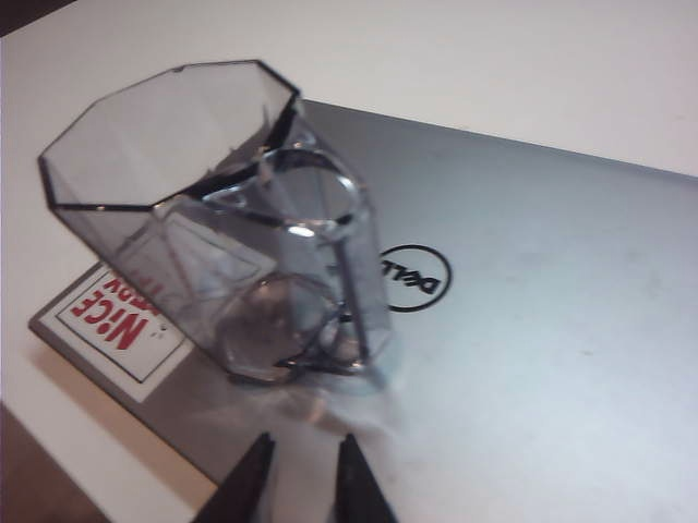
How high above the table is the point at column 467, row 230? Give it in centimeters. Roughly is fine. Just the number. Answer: 2
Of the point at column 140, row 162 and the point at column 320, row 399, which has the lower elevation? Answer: point at column 320, row 399
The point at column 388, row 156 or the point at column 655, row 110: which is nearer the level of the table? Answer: point at column 655, row 110
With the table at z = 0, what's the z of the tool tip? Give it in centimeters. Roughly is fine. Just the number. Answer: 10
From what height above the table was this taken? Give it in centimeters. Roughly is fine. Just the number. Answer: 19
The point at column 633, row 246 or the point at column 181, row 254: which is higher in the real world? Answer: point at column 181, row 254
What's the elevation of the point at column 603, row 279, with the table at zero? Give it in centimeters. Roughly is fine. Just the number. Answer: 2
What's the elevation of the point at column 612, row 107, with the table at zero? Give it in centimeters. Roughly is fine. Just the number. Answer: 0
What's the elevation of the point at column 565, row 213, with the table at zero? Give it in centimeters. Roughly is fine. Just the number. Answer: 2
